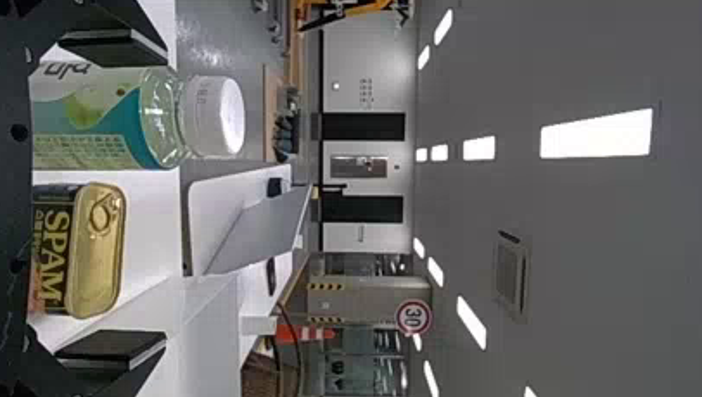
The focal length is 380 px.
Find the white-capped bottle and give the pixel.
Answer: (x=99, y=118)
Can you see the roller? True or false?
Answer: False.
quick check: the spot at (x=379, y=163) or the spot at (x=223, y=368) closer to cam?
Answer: spot at (x=223, y=368)
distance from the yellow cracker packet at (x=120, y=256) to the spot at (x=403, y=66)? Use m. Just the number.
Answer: No yellow cracker packet in view.
